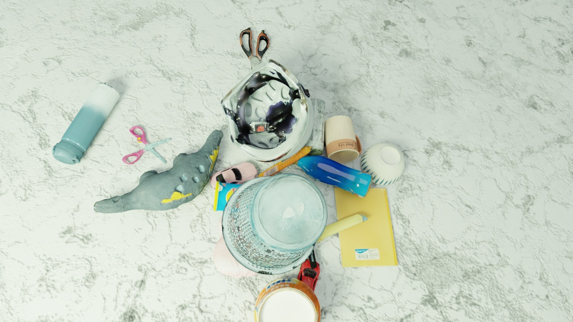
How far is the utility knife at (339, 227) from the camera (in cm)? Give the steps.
Edge pixels: (317, 240), (367, 217)
Actual size parallel to the image plane: about 13.5 cm
Size in pixels = sqrt((367 - 317)^2 + (240 - 217)^2) = 55 px
Focal length: about 410 px
Distance = focal length * actual size / size in pixels = 410 * 13.5 / 55 = 100.6 cm
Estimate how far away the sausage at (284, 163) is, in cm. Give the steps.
Edge pixels: (261, 176), (310, 147)
Actual size parallel to the image plane: about 14.5 cm
Size in pixels = sqrt((310 - 261)^2 + (176 - 147)^2) = 57 px
Distance = focal length * actual size / size in pixels = 410 * 14.5 / 57 = 104.3 cm
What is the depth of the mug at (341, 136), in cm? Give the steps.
Edge pixels: (343, 115), (343, 163)
Actual size parallel to the image plane: about 13.0 cm
Size in pixels = 163 - 115 = 48 px
Distance = focal length * actual size / size in pixels = 410 * 13.0 / 48 = 111.0 cm
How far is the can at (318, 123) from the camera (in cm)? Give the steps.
Edge pixels: (316, 98), (314, 155)
Actual size parallel to the image plane: about 15.1 cm
Size in pixels = sqrt((316 - 314)^2 + (155 - 98)^2) = 57 px
Distance = focal length * actual size / size in pixels = 410 * 15.1 / 57 = 108.6 cm
